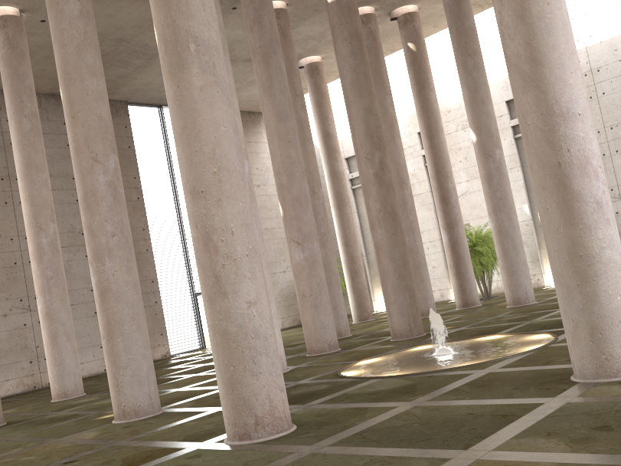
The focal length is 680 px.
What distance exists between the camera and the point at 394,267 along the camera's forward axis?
16355 mm

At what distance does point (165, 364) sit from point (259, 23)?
12028 mm

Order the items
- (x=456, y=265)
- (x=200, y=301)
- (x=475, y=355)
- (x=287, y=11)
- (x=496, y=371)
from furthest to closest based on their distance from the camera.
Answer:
1. (x=200, y=301)
2. (x=456, y=265)
3. (x=287, y=11)
4. (x=475, y=355)
5. (x=496, y=371)

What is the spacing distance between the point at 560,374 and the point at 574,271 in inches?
59.0

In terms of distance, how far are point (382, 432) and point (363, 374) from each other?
4623 mm

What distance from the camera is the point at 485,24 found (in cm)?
2732

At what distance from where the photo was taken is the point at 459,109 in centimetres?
2809

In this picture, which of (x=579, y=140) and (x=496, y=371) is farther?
(x=496, y=371)

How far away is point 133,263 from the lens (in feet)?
38.6

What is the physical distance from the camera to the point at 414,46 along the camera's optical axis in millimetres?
23414

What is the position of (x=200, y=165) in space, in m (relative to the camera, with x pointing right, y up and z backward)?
(-1.31, 0.80, -8.04)

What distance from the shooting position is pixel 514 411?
6938 millimetres

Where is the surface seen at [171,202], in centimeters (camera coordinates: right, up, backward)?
(-586, 128, -2858)

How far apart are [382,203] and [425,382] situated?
7.36m

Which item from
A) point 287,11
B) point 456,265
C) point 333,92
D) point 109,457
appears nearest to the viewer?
point 109,457

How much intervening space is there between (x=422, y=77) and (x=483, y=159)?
15.4 ft

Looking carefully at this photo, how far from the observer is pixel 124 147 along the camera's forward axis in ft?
88.6

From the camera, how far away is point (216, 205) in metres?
7.99

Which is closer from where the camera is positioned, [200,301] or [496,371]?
[496,371]

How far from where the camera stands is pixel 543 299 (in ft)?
67.4

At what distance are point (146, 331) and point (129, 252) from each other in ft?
4.61

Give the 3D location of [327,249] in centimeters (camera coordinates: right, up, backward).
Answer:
(50, -50, -2044)

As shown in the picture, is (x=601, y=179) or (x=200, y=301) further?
(x=200, y=301)
